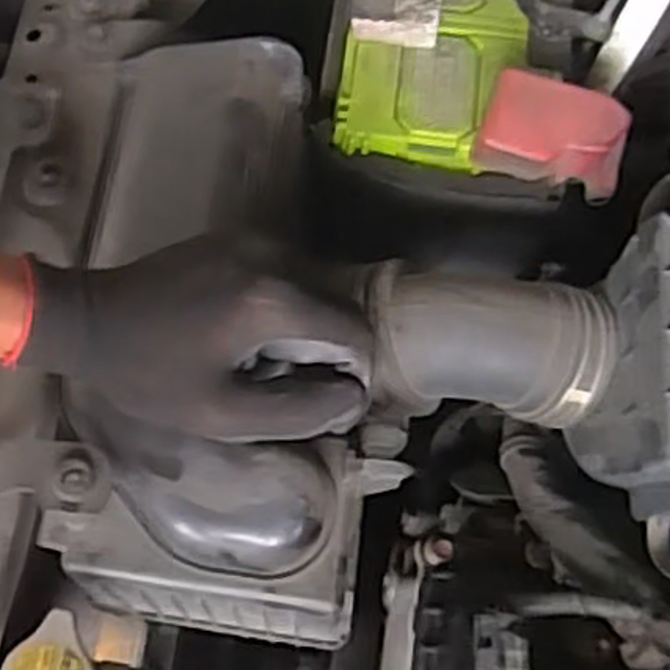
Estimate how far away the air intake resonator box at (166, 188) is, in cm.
49.9
